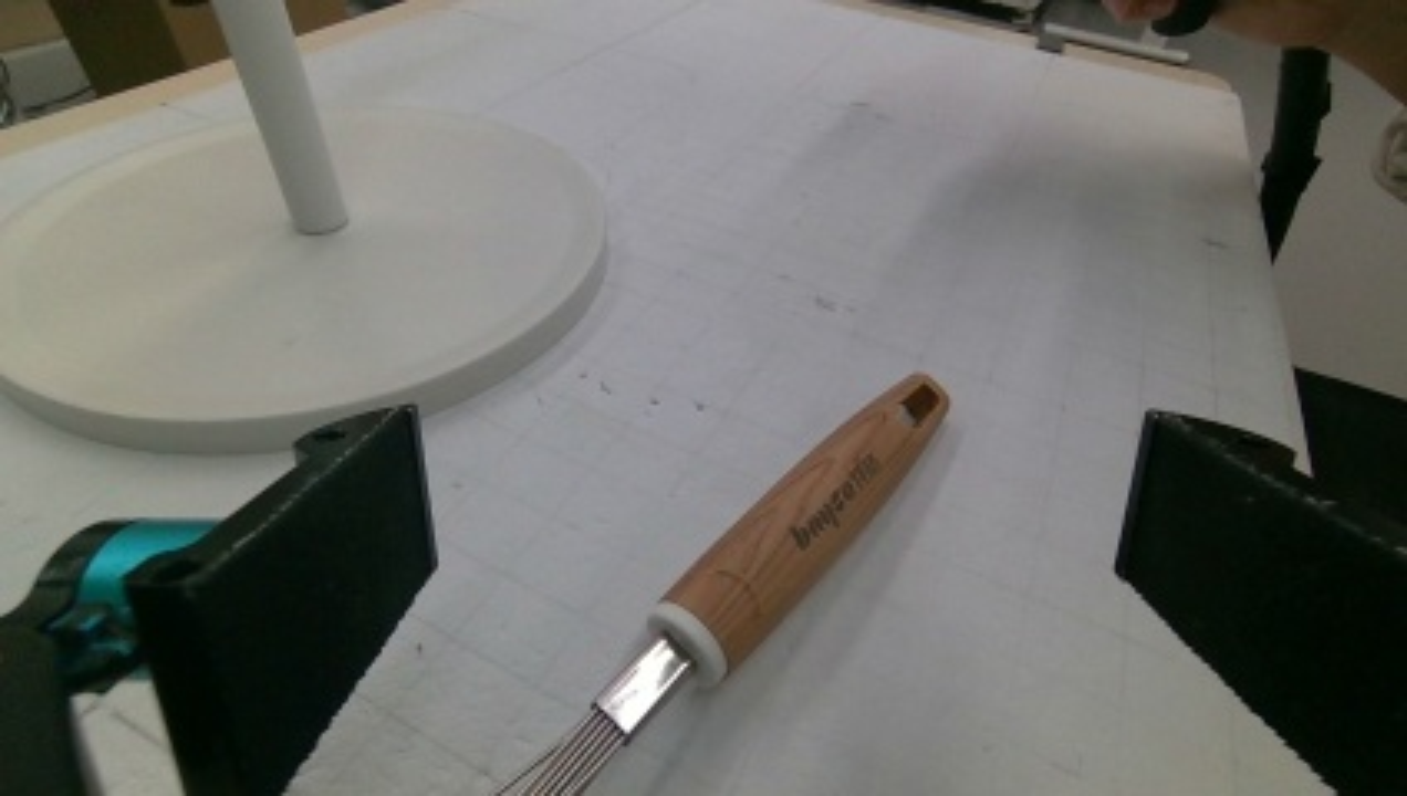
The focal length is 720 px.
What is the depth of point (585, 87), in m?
0.407
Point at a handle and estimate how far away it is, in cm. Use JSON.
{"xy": [778, 548], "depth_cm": 16.4}
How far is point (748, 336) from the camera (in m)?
0.255
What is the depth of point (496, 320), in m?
0.234
